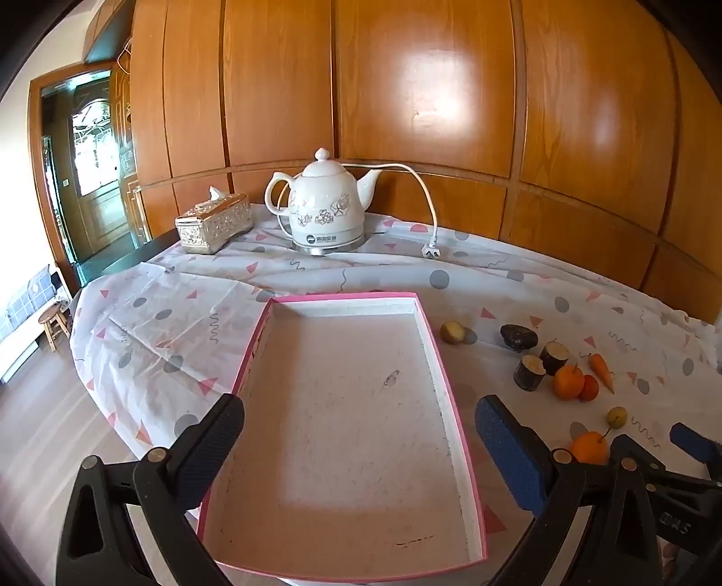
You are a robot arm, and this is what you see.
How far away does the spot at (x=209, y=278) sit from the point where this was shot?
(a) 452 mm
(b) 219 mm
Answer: a
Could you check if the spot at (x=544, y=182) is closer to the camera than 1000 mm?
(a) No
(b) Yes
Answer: b
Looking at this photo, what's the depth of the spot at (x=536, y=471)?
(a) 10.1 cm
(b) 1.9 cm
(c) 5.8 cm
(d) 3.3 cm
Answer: c
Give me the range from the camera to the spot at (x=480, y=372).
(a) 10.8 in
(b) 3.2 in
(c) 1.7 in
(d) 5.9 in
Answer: a
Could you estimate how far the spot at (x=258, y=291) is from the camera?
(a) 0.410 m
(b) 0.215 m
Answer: a
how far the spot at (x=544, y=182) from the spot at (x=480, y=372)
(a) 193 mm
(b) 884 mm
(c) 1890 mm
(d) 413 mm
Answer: d
